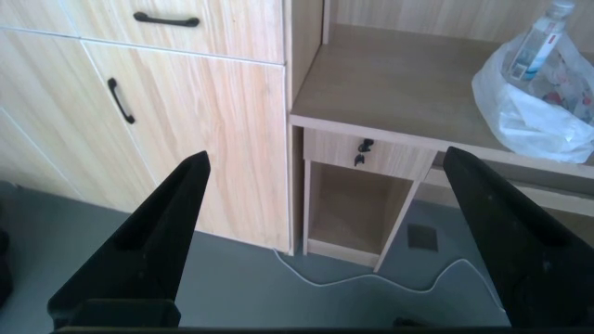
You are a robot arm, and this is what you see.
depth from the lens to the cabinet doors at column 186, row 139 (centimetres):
70
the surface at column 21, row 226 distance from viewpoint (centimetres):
106
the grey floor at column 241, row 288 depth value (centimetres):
96
